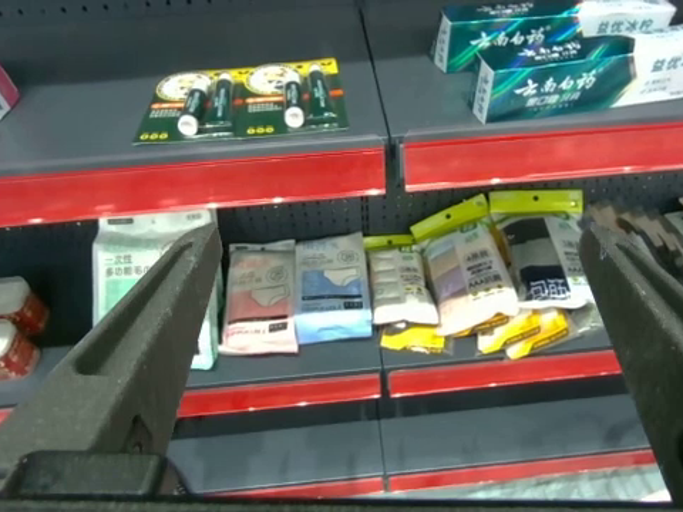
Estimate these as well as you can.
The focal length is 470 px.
[request] Could you estimate how far the teal boxes @ (x=562, y=57) is from the camera (cm)? Round it.
[reply] Roughly 37 cm
[request] what is distance between the blister packs @ (x=242, y=98) and the teal boxes @ (x=562, y=57)
Give it in cm. Round it.
[reply] Roughly 28 cm
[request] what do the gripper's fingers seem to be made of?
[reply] dark plastic or rubber
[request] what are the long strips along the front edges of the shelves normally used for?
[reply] holding price labels
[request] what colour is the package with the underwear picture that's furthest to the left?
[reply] it's pink.
